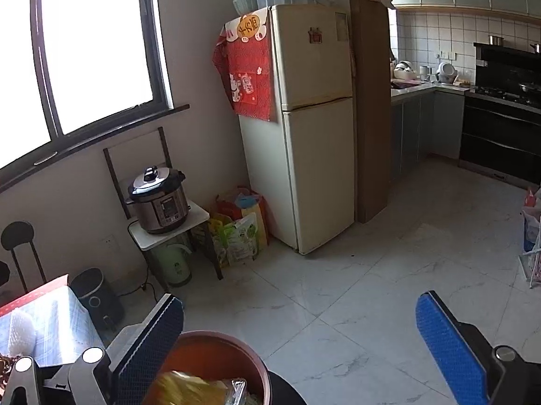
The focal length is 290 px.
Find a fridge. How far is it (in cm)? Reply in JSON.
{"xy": [300, 153], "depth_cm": 138.9}
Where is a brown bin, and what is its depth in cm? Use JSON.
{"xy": [211, 355], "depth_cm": 48.8}
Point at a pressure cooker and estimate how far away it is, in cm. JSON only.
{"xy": [159, 206], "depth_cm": 119.5}
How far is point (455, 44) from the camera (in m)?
2.431
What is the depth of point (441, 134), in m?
2.610
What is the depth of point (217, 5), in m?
1.347
